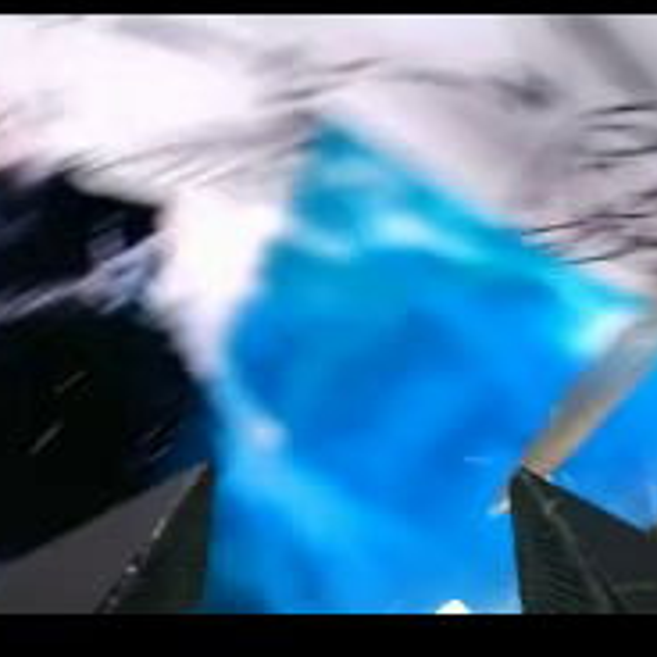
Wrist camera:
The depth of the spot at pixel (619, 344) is 32.6cm.
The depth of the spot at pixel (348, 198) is 35.0cm.
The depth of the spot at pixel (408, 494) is 35.0cm.
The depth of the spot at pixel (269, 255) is 36.2cm.
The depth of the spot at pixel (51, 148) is 38.9cm.
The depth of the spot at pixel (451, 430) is 34.3cm.
